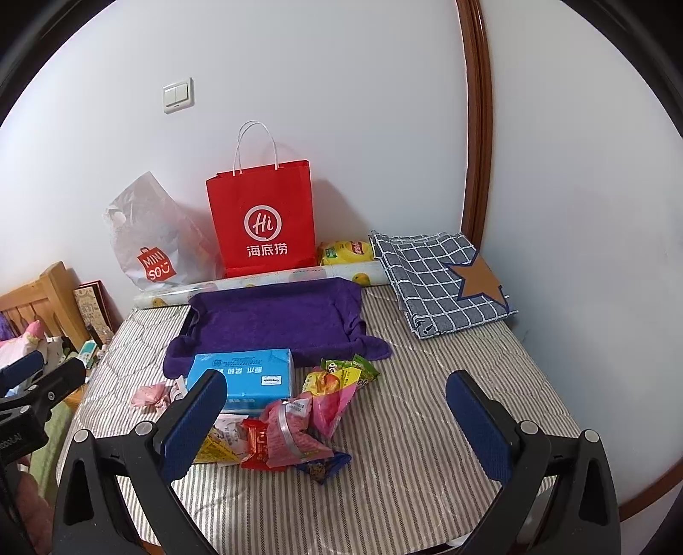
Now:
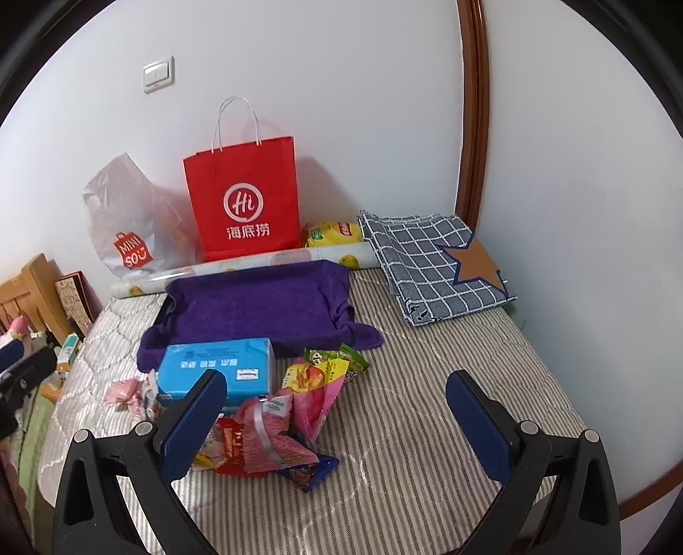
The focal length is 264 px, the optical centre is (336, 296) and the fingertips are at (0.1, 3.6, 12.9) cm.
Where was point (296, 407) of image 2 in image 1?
[314, 409]
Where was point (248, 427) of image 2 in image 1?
[272, 426]
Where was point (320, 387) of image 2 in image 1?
[336, 391]
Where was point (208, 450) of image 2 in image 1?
[234, 447]
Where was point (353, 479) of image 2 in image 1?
[363, 473]
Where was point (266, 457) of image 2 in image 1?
[287, 451]
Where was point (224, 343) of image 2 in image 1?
[248, 353]
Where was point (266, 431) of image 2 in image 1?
[289, 429]
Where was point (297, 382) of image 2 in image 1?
[316, 387]
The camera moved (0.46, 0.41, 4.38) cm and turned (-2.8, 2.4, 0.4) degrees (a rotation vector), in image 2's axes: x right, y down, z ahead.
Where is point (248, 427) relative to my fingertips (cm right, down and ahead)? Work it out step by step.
Same point in image 1: (272, 426)
Lens distortion: too large to triangulate
Depth ≈ 22.7 cm
Right of the camera ≈ -8.7 cm
Down from the camera ≈ 13.0 cm
Offset = (right, down, depth) − fingertips = (-8.7, 13.0, 22.7) − (0.1, 3.6, 12.9) = (-8.8, 9.4, 9.8) cm
Would the fingertips close on that exact spot? no
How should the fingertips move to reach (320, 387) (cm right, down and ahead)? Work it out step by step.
Same point in image 1: (336, 391)
Lens distortion: too large to triangulate
Depth ≈ 27.3 cm
Right of the camera ≈ -1.8 cm
Down from the camera ≈ 9.8 cm
Offset = (right, down, depth) − fingertips = (-1.8, 9.8, 27.3) − (0.1, 3.6, 12.9) = (-1.9, 6.2, 14.4) cm
Would the fingertips close on that exact spot? no
